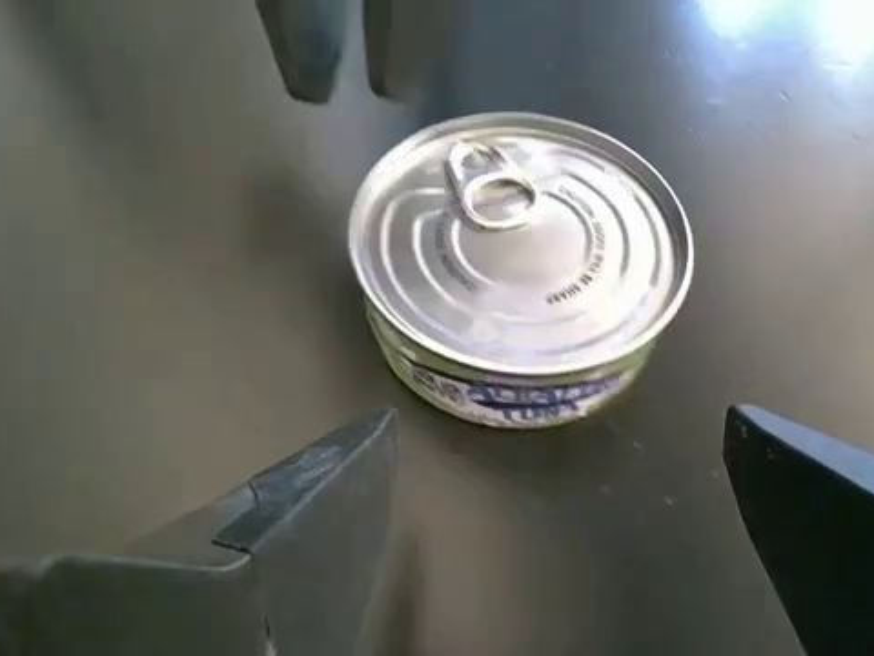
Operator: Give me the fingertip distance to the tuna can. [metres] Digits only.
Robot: 0.050
